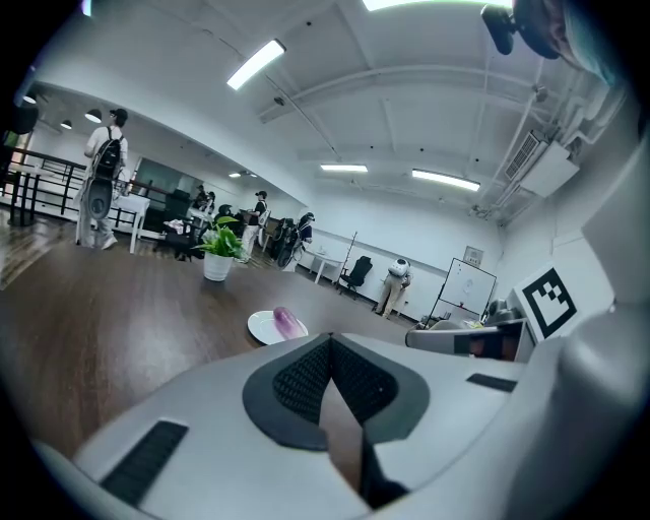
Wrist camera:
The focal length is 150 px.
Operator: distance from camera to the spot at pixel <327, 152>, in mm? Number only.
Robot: 3503
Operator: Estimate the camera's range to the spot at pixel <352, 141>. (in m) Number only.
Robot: 2.886
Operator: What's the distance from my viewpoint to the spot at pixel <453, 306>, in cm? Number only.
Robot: 270.3
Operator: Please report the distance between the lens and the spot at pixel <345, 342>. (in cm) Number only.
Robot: 9.2
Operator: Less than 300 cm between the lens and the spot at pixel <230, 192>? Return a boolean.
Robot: false
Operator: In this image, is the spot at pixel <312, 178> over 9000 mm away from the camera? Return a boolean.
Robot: false
